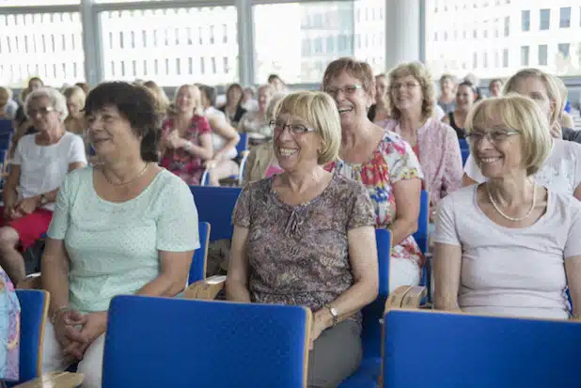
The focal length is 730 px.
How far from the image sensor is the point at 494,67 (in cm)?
1138

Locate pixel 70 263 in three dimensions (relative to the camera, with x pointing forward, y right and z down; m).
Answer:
(2.48, -0.75, 0.24)

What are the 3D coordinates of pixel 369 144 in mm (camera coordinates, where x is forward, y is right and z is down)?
(2896, 311, -198)

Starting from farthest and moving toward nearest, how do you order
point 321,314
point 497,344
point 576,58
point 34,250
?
1. point 576,58
2. point 34,250
3. point 321,314
4. point 497,344

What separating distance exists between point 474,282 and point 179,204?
0.96 meters

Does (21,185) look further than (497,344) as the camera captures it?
Yes

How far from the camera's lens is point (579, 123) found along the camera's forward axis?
6.43 metres

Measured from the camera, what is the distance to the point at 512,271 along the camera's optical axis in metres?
2.15

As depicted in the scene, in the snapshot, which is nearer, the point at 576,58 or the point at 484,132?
the point at 484,132

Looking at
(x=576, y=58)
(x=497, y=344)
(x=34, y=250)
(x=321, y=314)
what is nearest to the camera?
(x=497, y=344)

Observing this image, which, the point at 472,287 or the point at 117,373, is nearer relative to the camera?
the point at 117,373

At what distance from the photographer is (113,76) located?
13289mm

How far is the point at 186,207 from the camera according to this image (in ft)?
7.84

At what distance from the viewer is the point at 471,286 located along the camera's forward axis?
2.21m

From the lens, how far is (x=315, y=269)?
2.20m

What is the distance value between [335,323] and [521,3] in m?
10.1

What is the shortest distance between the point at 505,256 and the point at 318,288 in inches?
22.1

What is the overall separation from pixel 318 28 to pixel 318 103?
10.3 metres

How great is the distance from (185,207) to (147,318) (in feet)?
2.38

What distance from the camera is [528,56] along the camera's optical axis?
11219 millimetres

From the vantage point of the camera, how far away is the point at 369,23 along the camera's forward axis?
38.6 feet

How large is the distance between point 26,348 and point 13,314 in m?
0.29

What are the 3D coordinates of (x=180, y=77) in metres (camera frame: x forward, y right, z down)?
(12.92, -1.96, -2.06)
